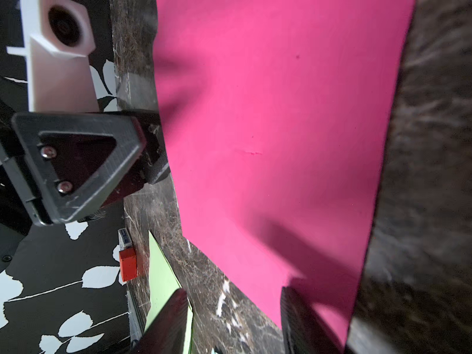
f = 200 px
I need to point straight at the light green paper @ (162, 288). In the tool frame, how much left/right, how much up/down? 9.6 cm left / 15.7 cm down.
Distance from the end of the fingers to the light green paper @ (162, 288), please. 22.0 cm.
